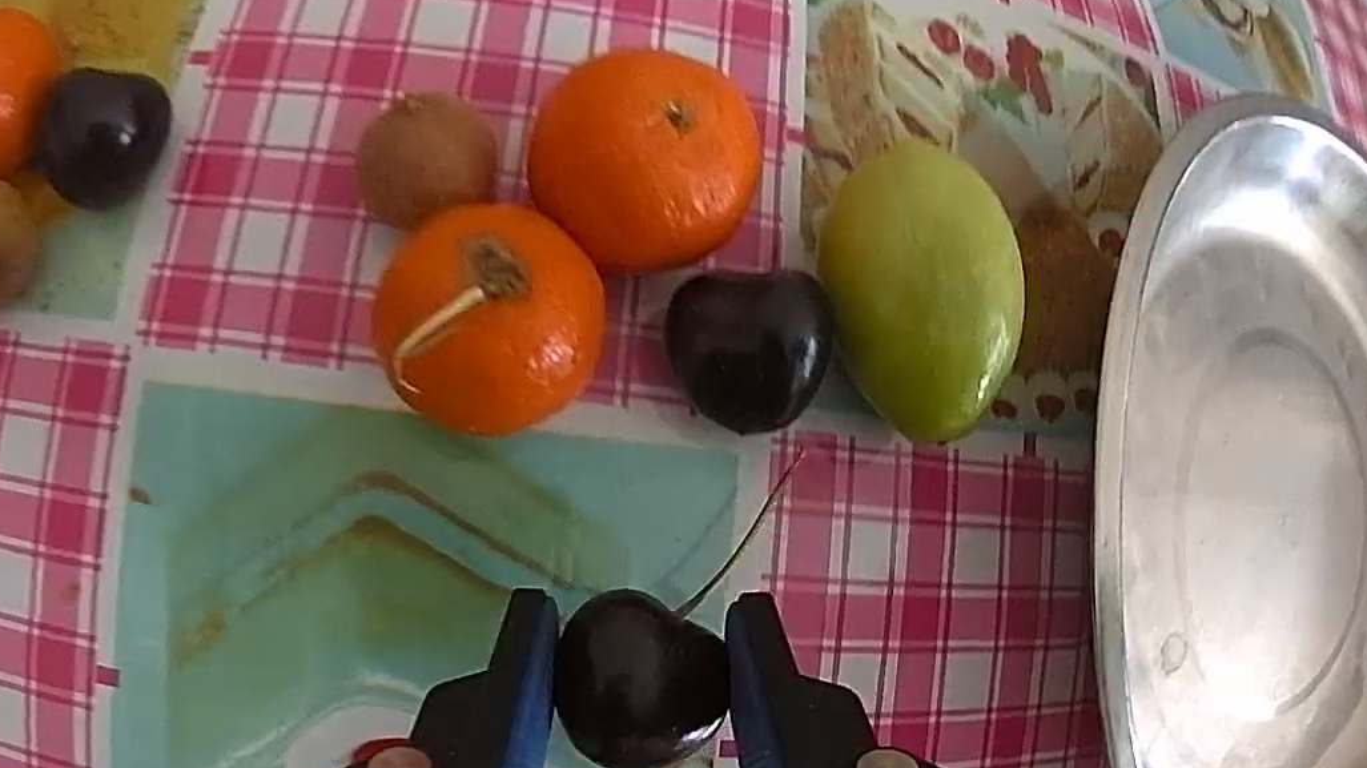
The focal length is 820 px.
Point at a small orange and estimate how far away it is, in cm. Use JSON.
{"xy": [643, 148], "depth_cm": 12.2}
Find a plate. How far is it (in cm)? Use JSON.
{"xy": [1294, 443], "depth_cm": 18.4}
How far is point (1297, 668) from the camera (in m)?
0.17
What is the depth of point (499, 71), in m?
0.15
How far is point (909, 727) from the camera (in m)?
0.15
